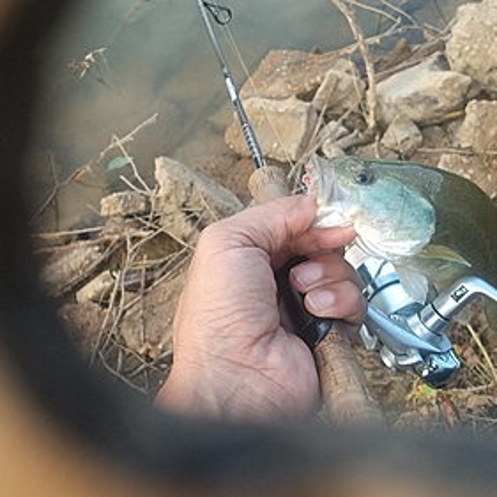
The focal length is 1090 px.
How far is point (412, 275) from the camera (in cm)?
58.2
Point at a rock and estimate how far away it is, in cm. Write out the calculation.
Position in the image: (292, 75)
Edge pixels: (243, 85), (352, 62)
Apparent span = √((352 − 243)² + (85 − 62)²) = 111 px
True span ≈ 11.3 cm
Depth = focal length × true span ÷ apparent span = 1090 × 11.3 ÷ 111 = 111.0 cm
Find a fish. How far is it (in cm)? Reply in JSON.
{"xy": [420, 225], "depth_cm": 58.2}
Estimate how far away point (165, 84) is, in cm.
124.4
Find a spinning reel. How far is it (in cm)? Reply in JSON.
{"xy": [430, 319], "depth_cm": 52.7}
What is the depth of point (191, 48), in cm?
126.6
